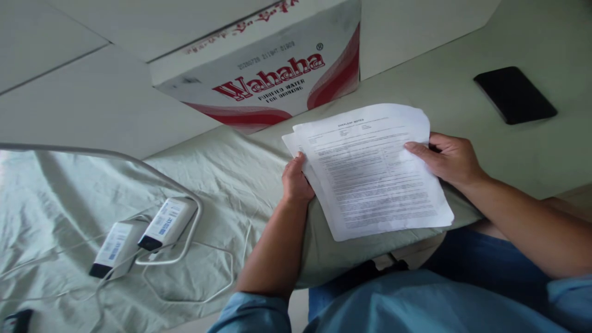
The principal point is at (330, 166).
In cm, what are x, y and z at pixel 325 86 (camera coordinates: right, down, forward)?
(-1.0, -23.0, 31.8)

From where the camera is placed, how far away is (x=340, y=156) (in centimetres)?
27.0

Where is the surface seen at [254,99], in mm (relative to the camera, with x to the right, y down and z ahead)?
(-150, -176, 289)

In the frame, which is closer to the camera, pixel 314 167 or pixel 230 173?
pixel 314 167

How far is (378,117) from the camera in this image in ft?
0.741

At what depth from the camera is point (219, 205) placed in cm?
34.4

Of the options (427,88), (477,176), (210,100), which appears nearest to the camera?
(477,176)

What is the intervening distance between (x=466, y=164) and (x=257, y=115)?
0.407 m

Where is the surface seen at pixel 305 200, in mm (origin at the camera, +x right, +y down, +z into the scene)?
(-48, 86, 282)

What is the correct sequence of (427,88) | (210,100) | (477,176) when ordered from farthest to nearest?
(427,88)
(210,100)
(477,176)

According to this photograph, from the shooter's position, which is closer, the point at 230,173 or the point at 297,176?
the point at 297,176

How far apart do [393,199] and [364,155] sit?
121 millimetres

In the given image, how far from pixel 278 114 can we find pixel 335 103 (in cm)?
14.8

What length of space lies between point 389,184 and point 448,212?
0.363 feet

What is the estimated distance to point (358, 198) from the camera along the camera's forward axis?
0.285 metres

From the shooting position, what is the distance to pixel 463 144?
0.212 meters

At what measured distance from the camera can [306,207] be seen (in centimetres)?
29.7

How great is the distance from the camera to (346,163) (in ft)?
0.901

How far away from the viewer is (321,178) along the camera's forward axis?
0.954 ft

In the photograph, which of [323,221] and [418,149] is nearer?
[418,149]

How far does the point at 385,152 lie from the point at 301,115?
0.839 ft

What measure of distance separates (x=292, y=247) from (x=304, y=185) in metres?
0.156

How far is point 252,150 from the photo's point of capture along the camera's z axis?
0.379m
